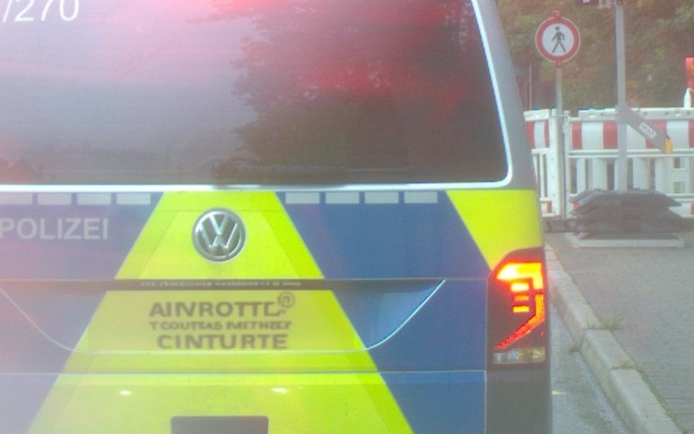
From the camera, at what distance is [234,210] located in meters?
6.99

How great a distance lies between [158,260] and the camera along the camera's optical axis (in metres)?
6.98

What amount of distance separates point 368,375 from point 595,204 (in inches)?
623

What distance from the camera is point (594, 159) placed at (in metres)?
24.3

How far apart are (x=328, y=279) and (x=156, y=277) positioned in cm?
45

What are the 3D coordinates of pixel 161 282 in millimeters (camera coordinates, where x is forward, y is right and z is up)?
(6990, -482, -171)

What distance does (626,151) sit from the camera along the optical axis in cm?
2441

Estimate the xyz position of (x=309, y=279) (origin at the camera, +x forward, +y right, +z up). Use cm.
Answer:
(700, -10, -16)

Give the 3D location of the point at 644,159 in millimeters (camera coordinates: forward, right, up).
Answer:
(22655, 2490, 482)

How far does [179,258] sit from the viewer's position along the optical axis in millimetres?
7010

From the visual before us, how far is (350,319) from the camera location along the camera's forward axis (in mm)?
7034

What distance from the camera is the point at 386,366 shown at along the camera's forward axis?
7.01 meters

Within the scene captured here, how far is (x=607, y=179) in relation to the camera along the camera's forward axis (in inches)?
1042

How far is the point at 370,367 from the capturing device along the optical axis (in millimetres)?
7020
